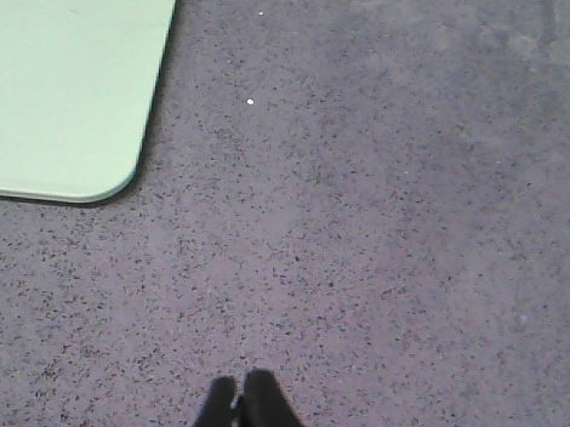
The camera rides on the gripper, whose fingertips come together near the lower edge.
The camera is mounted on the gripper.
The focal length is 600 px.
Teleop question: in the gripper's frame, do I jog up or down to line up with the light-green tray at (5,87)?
up
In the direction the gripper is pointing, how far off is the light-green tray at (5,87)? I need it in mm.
351
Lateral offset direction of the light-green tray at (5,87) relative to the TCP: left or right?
left
